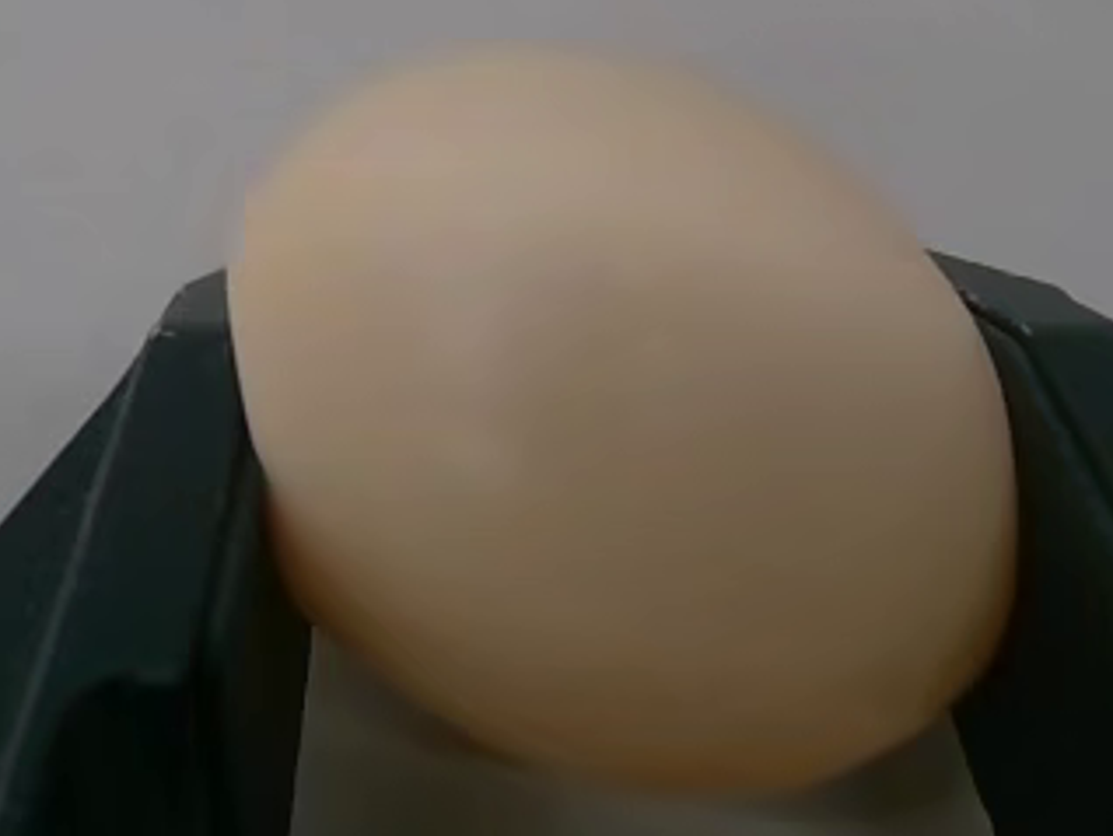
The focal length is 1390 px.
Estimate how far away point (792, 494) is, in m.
0.067
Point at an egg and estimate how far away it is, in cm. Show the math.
Location: (628, 414)
Endpoints: (246, 419), (1002, 419)
Size in the image = 1002 − 246 = 756 px
Actual size ≈ 3.9 cm
Distance = focal length × actual size ÷ size in the image = 1390 × 3.9 ÷ 756 = 7.2 cm
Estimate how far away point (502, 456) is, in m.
0.067
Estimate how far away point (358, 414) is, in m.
0.068
